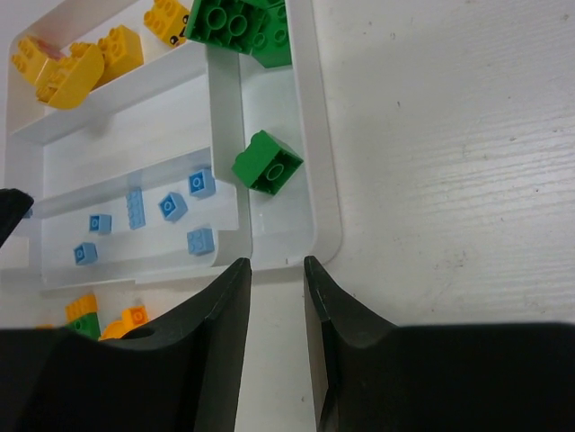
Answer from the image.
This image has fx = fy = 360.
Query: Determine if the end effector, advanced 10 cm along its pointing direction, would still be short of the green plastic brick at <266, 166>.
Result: No
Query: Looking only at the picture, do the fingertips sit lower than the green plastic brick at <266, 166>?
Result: Yes.
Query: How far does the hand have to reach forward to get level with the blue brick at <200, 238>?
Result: 6.9 cm from the fingertips.
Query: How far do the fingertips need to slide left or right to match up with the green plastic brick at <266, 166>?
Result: Maybe 0.8 cm to the left.
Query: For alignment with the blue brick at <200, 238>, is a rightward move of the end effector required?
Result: No
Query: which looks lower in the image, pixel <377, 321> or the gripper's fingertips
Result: In the image, pixel <377, 321> appears lower than the gripper's fingertips.
